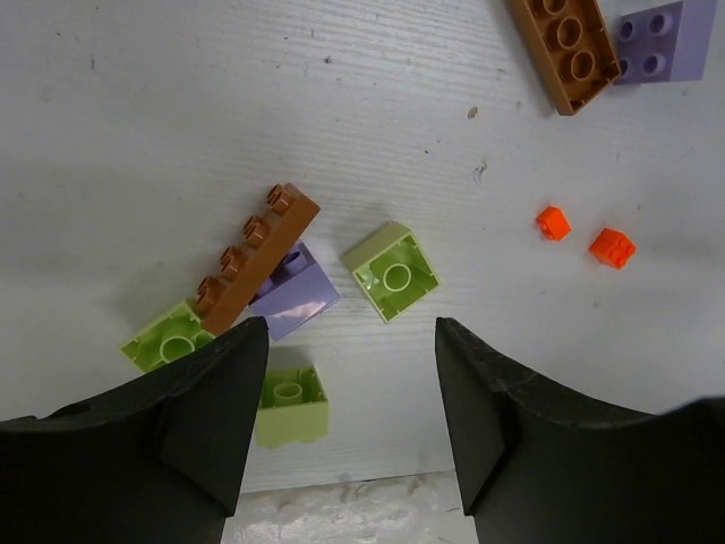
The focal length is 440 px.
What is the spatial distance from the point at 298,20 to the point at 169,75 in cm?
5.3

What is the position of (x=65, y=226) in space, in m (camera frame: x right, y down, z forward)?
(-0.115, -0.020, 0.168)

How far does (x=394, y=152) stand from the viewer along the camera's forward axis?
0.651 ft

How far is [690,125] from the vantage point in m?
0.245

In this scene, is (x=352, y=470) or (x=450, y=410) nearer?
(x=450, y=410)

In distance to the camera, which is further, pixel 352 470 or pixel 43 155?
pixel 352 470

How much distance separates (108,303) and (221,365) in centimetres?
10.7

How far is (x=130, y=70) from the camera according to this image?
0.519 feet

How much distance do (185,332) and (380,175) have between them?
0.349ft

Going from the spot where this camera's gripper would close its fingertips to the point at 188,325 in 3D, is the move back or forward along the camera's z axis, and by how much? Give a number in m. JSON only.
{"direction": "forward", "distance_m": 0.027}

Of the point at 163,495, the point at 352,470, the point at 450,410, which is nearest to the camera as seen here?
the point at 163,495

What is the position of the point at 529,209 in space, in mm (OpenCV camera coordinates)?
(85, -36, 230)

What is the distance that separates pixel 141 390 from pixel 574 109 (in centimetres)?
21.2

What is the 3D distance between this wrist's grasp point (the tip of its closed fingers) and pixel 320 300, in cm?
3.1

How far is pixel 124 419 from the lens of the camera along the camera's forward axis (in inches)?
2.63

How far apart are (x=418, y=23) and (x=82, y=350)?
19.7 cm

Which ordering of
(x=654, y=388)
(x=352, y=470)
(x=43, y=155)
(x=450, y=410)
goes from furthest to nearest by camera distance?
(x=654, y=388)
(x=352, y=470)
(x=43, y=155)
(x=450, y=410)

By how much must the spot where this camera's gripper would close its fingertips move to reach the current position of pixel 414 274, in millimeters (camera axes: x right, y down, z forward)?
(28, -18, 51)

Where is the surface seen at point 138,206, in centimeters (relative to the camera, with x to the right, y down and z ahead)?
(-8.9, -2.8, 17.3)

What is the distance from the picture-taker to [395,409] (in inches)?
9.71

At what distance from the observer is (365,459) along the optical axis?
0.827 feet

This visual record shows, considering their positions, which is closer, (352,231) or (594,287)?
(352,231)

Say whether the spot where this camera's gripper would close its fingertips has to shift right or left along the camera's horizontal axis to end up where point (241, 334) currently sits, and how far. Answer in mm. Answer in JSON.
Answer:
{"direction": "left", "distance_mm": 29}

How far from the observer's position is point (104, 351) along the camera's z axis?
0.188 m

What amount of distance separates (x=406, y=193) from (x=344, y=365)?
91 millimetres

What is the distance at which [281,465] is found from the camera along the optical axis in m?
0.236

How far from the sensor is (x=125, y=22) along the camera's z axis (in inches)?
6.03
